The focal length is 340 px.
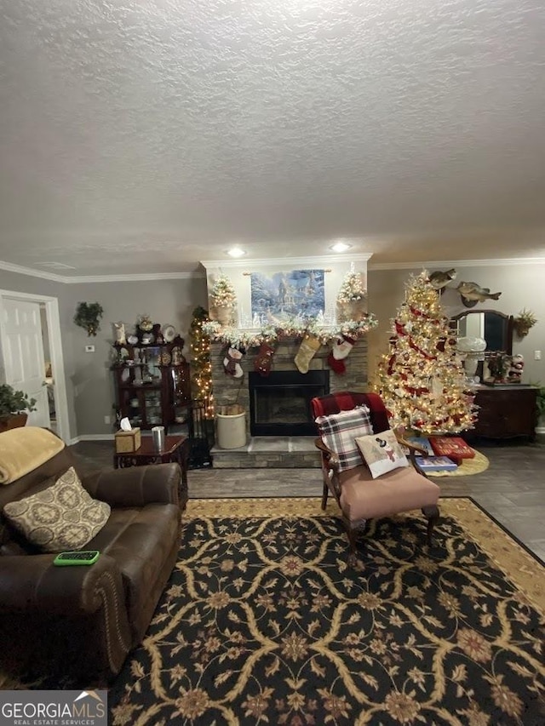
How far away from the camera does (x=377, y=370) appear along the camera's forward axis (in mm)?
4523

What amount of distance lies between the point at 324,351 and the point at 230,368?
126 centimetres

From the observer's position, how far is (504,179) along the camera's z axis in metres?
2.20

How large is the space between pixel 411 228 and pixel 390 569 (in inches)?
112

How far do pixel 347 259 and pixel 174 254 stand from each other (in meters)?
2.13

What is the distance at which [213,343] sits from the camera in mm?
4535

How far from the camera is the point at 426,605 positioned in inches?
79.1

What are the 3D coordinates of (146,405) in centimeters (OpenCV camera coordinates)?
(-184, 62, 502)

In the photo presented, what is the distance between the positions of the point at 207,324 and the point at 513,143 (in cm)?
339

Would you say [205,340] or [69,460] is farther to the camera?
[205,340]

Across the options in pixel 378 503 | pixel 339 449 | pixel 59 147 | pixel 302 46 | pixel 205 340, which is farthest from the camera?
pixel 205 340

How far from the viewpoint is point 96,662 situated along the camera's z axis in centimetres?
155

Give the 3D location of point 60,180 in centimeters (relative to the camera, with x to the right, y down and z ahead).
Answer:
(-125, -108, 203)

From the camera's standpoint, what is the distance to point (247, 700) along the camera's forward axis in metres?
1.53

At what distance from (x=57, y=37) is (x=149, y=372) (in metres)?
4.33

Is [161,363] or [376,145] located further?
[161,363]

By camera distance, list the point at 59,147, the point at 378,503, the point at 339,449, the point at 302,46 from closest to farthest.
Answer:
the point at 302,46
the point at 59,147
the point at 378,503
the point at 339,449

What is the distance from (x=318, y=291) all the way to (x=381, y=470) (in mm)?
2547

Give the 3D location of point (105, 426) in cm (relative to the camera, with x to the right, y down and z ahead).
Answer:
(-264, 101, 541)

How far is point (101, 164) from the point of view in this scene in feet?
6.12

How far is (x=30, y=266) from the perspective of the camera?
432cm

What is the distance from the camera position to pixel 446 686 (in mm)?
1567

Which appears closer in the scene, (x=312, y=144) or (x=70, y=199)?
(x=312, y=144)
